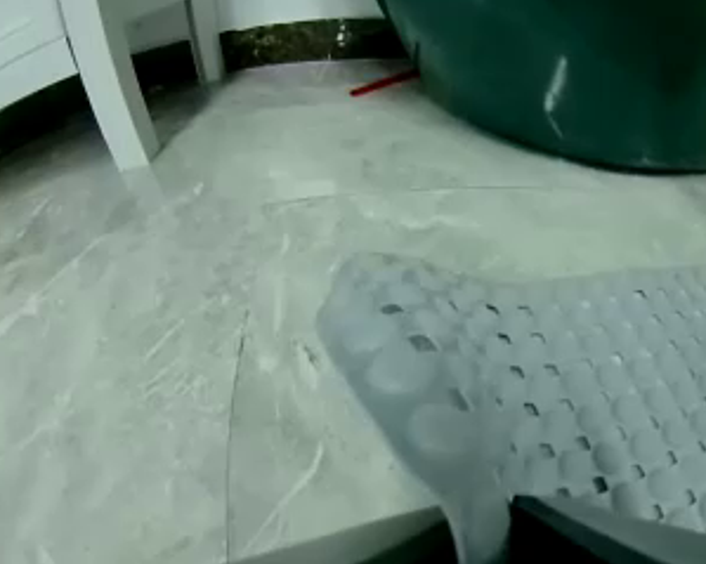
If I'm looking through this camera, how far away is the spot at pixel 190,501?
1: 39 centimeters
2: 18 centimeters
2

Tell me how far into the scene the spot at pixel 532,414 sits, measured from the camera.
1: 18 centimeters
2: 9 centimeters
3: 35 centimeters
1

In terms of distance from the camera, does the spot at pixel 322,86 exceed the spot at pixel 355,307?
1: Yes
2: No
1

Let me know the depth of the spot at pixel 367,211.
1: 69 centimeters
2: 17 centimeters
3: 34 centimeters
3

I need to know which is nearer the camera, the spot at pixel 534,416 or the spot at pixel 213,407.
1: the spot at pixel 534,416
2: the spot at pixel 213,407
1

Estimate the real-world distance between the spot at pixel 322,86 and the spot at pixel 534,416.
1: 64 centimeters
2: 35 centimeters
1

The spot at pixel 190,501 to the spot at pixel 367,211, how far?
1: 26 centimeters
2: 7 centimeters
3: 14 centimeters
1

